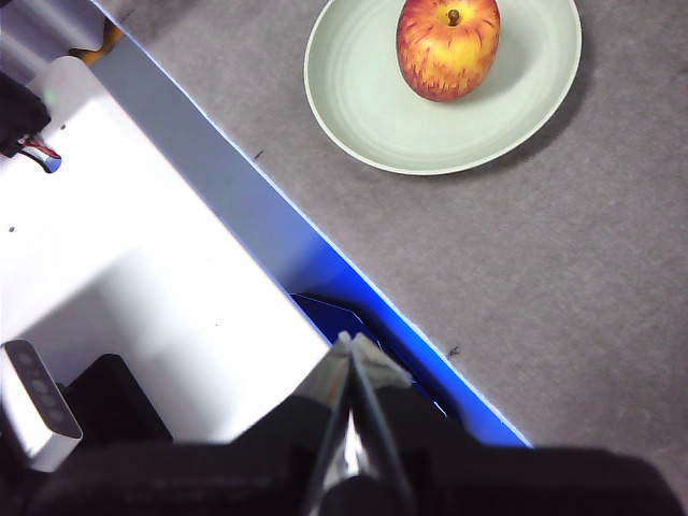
Pixel (275, 143) nearer to the lens than pixel (498, 304)? (yes/no)

no

Depth to pixel (539, 156), please. [centimetres]

34.1 centimeters

What depth would a depth sensor at the camera report for pixel (344, 151)? [centimetres]

38.0 centimeters

